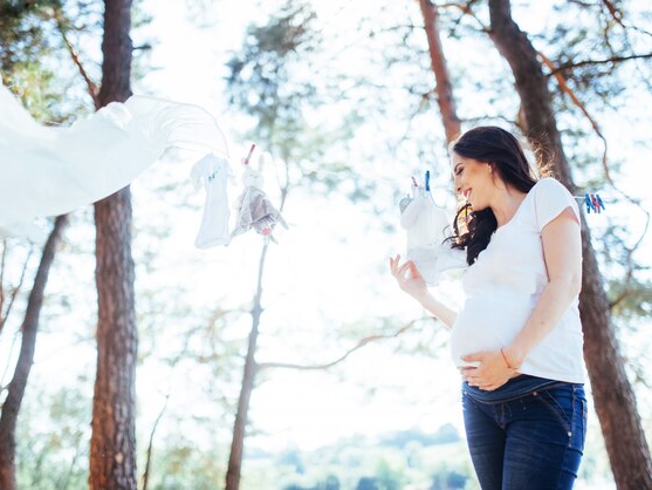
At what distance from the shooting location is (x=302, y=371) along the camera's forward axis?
725 centimetres

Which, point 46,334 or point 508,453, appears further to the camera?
point 46,334

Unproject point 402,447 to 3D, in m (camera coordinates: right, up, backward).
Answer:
(1.56, -4.15, -12.65)

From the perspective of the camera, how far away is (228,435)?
25.8 feet

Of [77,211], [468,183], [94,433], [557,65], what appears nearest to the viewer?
[468,183]

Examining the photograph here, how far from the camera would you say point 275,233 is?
6.99 ft

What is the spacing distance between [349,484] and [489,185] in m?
13.1

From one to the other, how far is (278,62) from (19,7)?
218 cm

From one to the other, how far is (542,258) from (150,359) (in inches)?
282

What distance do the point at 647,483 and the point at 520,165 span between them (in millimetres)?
2378

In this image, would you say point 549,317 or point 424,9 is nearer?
point 549,317

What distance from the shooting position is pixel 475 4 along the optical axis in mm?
4681

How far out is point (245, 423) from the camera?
6.91 meters

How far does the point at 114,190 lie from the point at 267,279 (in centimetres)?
611

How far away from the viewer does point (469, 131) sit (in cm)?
135

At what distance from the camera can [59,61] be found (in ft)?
18.0

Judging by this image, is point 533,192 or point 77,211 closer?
point 533,192

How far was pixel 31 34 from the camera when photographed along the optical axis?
4693 millimetres

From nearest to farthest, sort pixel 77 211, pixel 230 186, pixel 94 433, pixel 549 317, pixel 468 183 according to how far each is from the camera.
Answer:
pixel 549 317 < pixel 468 183 < pixel 230 186 < pixel 94 433 < pixel 77 211

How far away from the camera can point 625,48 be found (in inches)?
162

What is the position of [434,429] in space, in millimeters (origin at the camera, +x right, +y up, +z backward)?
(1445, -2447, -8157)

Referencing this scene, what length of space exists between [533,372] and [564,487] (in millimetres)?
193

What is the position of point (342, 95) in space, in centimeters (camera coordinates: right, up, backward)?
(16, 143, -590)
